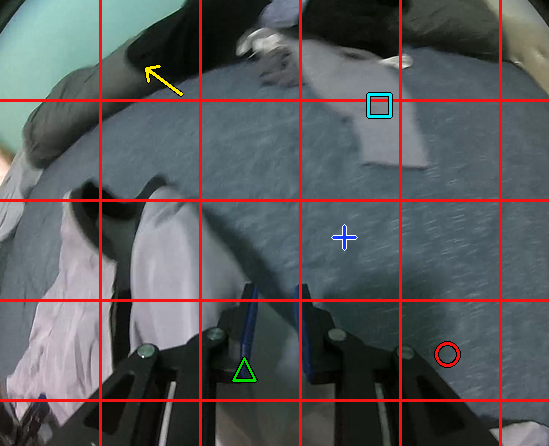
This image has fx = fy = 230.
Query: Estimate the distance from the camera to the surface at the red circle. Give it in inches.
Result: 4.8 inches
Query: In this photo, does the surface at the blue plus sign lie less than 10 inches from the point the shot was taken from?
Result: yes
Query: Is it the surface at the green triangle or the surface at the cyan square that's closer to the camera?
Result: the surface at the green triangle
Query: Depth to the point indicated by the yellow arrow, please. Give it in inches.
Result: 16.0 inches
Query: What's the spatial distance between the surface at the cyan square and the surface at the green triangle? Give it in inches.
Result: 13.3 inches
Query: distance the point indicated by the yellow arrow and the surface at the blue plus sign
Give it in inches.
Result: 23.7 inches
